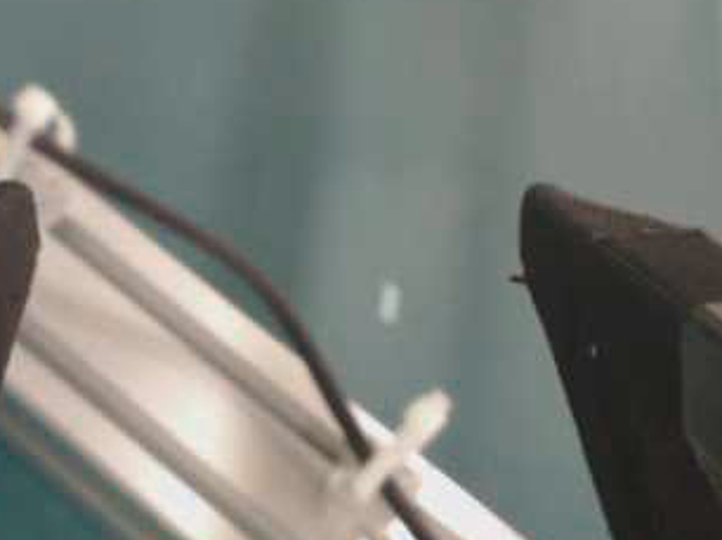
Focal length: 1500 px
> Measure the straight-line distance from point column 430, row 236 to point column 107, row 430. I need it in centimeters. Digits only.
13.4
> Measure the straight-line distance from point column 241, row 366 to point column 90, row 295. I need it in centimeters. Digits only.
4.3
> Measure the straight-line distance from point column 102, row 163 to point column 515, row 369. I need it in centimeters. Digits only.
13.6
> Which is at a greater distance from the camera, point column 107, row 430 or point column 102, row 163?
point column 102, row 163
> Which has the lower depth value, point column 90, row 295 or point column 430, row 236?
point column 90, row 295
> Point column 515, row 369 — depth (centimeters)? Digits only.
44.5
